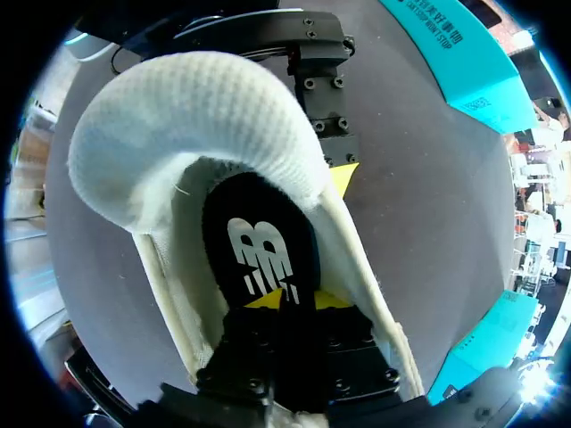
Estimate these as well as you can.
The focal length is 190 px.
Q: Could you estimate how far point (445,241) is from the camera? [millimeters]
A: roughly 168mm
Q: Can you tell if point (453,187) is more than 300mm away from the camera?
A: no
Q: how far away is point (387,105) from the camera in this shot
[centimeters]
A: roughly 14.8cm
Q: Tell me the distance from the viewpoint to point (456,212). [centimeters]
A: roughly 17.0cm
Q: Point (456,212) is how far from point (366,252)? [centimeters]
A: roughly 14.2cm
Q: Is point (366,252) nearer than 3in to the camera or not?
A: no
